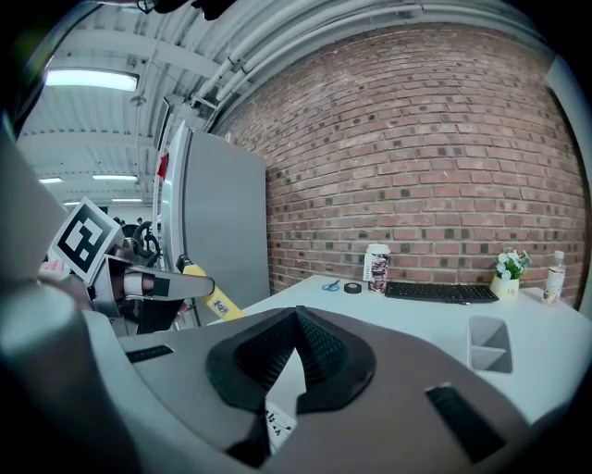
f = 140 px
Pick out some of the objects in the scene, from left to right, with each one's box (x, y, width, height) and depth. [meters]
1. gray refrigerator: [160, 122, 110, 203], 0.590 m
2. black tape roll: [343, 283, 19, 10], 0.515 m
3. plastic bottle: [364, 243, 25, 50], 0.458 m

